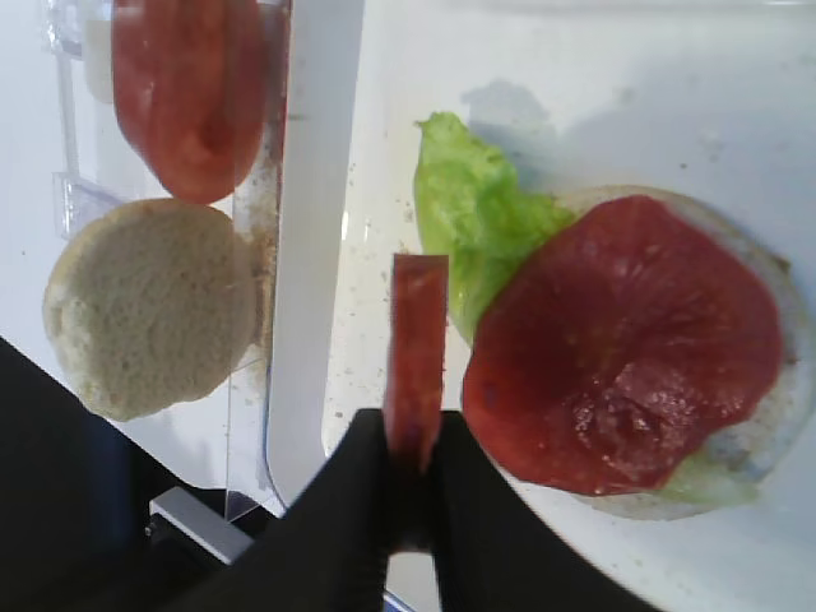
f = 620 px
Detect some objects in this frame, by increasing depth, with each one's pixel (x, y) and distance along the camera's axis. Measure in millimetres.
- red meat slice: [412, 403], 100 mm
- red meat slice: [630, 337], 147 mm
- white tray: [714, 102], 152 mm
- round bread bun: [750, 449], 152 mm
- green lettuce leaf: [472, 208], 173 mm
- red meat slice: [189, 77], 192 mm
- round bread bun: [152, 305], 229 mm
- clear plastic container: [102, 171], 333 mm

